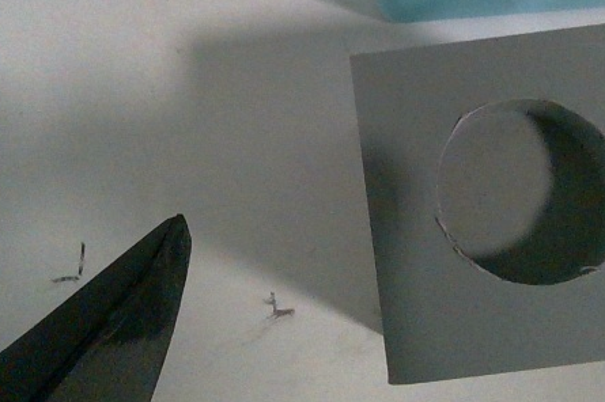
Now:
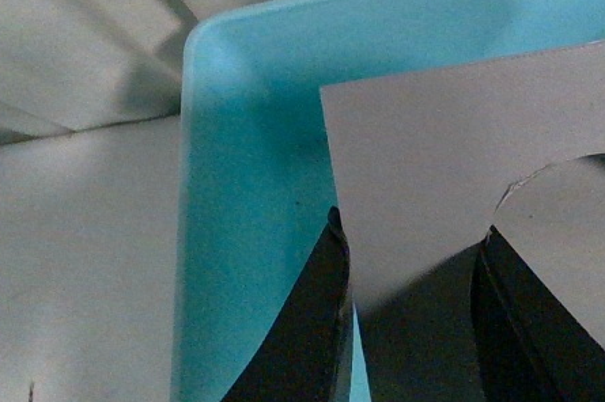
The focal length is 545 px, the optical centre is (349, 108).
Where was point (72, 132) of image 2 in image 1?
out of view
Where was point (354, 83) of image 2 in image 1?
moved
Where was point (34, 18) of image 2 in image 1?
out of view
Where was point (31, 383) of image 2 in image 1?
out of view
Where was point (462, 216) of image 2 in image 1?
moved
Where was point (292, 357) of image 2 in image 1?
on the gripper
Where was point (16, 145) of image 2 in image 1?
out of view
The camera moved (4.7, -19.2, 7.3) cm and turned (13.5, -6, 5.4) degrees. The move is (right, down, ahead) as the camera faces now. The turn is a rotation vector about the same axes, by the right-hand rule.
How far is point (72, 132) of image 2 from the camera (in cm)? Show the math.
Same point in image 1: out of view, so can't triangulate
Estimated depth ≈ 32.3 cm
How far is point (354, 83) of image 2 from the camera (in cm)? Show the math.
Same point in image 1: it moved, so can't triangulate
Estimated depth ≈ 9.6 cm
